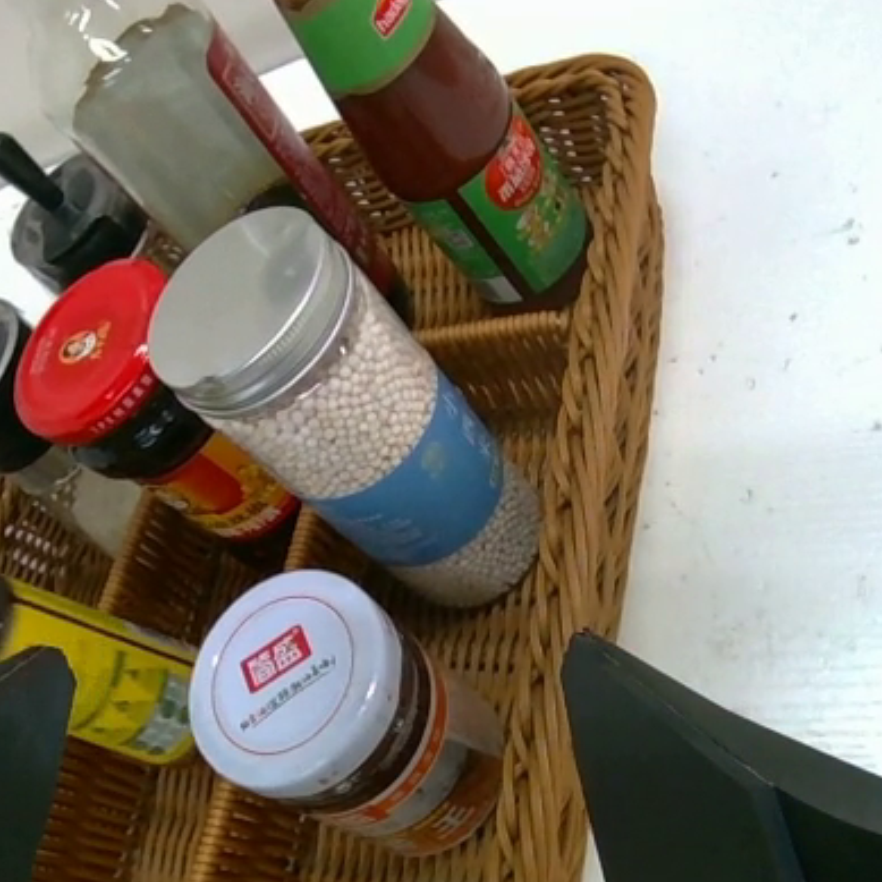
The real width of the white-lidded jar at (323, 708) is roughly 2.2 in.
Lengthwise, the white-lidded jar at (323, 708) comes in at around 4.1 in.
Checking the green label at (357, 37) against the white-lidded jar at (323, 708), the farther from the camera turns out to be the green label.
